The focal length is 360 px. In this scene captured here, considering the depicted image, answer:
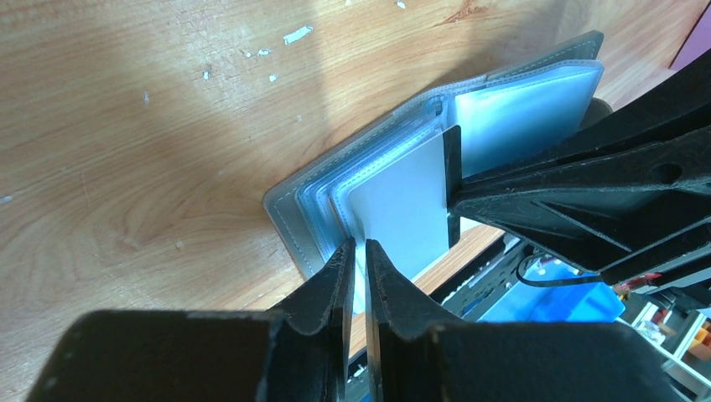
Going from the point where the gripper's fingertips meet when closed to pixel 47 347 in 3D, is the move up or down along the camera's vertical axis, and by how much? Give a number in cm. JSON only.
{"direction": "down", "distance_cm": 2.3}

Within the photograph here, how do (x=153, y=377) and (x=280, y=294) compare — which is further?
(x=280, y=294)

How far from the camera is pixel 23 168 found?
0.075 metres

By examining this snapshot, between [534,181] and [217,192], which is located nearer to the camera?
[217,192]

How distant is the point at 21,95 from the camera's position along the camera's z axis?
2.71 inches

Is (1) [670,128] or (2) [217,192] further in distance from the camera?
(1) [670,128]

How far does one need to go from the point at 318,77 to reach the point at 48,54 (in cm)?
6.3

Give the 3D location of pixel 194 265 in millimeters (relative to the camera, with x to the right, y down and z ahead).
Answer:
(-55, 20, 118)

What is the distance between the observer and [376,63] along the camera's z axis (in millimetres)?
121

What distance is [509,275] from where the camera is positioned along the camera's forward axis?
0.399 m

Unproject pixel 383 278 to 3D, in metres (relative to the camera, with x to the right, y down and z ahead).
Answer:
(0.006, 0.020, 0.100)

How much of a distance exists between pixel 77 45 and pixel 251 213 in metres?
0.065

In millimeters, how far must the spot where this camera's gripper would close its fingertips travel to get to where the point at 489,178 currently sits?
68

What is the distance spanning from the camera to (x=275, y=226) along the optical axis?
0.420 ft

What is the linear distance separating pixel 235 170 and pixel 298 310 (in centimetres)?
5.1

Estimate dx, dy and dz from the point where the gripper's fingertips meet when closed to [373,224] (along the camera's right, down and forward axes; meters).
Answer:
(0.006, -0.009, 0.000)

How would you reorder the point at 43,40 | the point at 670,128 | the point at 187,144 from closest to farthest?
the point at 43,40 < the point at 187,144 < the point at 670,128

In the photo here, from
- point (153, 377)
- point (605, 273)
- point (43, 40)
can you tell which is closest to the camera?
point (153, 377)

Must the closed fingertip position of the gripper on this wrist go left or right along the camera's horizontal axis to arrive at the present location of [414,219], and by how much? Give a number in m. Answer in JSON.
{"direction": "right", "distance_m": 0.025}

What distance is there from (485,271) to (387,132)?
9.97 inches

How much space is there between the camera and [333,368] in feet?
0.187

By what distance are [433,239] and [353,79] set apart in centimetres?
9.8

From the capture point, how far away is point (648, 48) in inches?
11.79

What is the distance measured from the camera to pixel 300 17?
96mm

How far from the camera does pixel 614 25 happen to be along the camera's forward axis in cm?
23.0

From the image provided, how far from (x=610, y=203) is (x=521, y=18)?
9.0 centimetres

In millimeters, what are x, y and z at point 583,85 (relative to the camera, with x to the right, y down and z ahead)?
(94, -51, 153)
